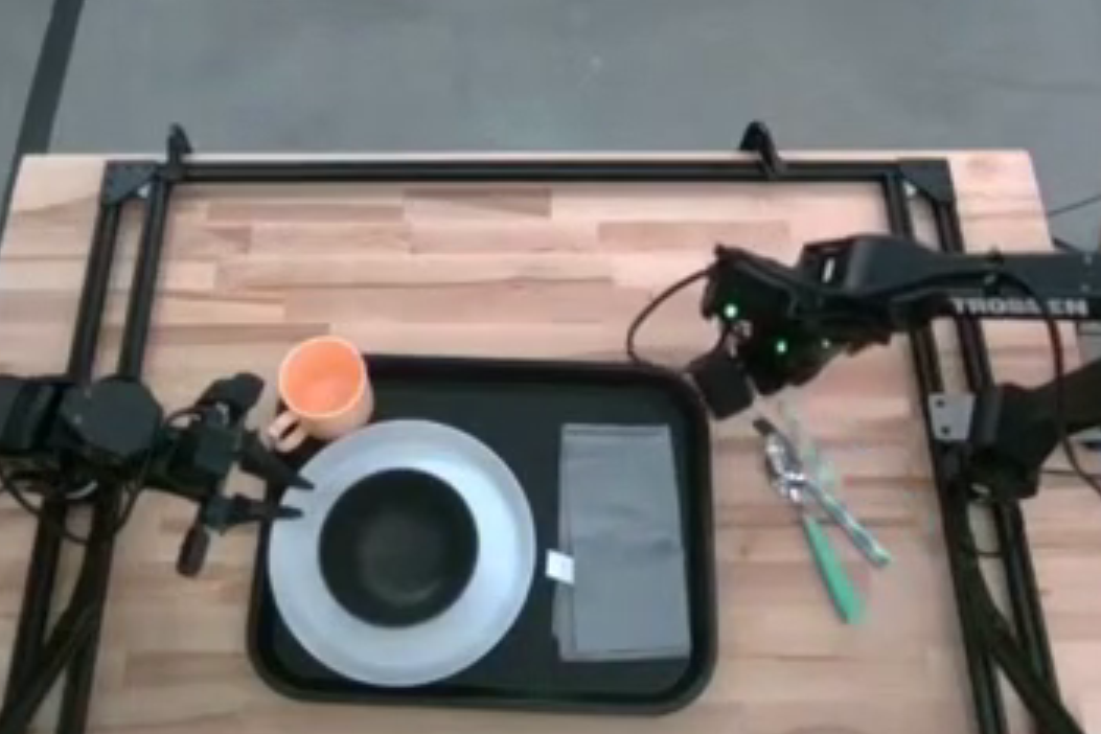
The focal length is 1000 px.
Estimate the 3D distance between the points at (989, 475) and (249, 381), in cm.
69.1
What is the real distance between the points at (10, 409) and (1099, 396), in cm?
89.4
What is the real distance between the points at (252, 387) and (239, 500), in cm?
10.6
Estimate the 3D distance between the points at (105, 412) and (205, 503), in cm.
14.4
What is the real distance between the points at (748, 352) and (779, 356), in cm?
4.4
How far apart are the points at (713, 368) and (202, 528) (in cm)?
47.9
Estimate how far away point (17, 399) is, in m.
0.854
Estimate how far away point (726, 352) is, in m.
0.927
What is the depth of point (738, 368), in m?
0.924
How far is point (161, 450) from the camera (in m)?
0.883
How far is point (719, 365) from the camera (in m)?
0.923
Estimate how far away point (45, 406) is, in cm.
85.9
